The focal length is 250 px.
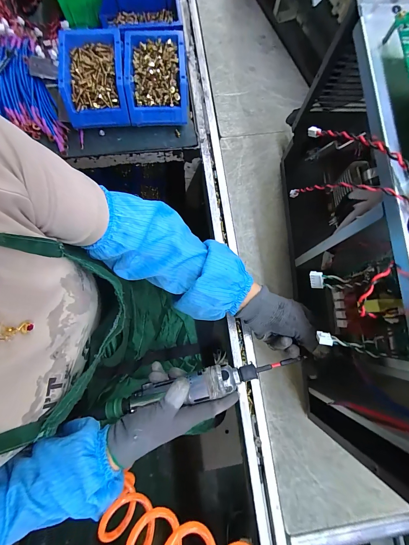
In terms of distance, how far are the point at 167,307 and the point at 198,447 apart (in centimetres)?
68.2

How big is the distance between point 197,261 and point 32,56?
53.9 cm

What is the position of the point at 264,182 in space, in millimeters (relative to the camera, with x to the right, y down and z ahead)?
(121, -182, 499)

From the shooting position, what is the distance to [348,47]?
0.41 m

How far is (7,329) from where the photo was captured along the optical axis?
0.20 metres

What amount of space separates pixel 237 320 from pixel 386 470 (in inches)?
10.26

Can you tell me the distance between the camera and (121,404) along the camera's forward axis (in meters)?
0.35

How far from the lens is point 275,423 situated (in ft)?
1.33

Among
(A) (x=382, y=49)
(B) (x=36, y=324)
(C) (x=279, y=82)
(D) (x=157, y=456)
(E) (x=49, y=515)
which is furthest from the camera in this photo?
(D) (x=157, y=456)

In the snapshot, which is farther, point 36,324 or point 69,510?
point 69,510

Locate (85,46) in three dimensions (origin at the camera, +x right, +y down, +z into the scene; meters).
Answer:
(-0.214, -0.406, 0.443)

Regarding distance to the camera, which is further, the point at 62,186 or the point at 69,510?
the point at 69,510

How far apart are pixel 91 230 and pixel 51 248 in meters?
0.05

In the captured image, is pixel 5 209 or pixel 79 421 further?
pixel 79 421

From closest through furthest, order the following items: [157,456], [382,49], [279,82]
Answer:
[382,49], [279,82], [157,456]

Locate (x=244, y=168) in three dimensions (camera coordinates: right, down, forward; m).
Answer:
(0.080, -0.212, 0.501)

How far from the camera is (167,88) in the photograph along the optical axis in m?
0.45

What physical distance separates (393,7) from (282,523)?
67.8 centimetres

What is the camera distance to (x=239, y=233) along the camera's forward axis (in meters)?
0.47

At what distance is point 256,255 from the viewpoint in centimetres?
47.0

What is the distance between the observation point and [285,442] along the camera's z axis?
399 mm

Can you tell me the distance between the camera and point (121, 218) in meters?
0.28

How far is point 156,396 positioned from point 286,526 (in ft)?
0.93
